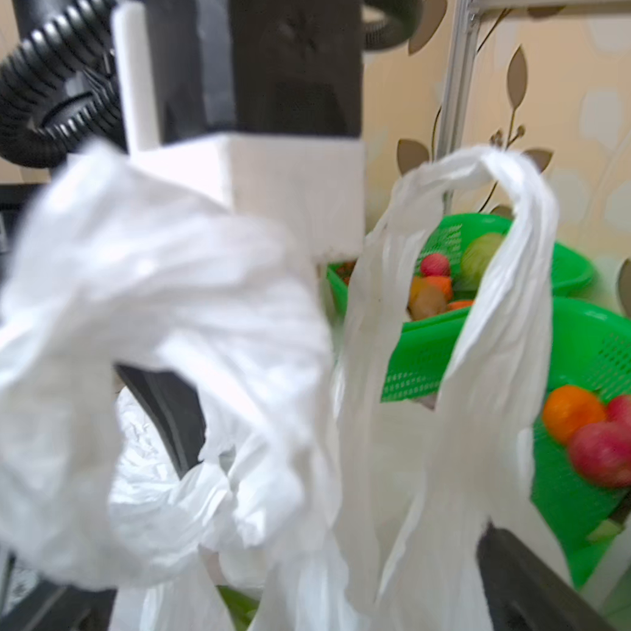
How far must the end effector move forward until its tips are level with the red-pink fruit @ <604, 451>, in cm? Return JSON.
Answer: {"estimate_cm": 23.1}
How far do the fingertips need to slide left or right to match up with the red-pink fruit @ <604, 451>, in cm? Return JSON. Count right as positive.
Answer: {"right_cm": 29.2}
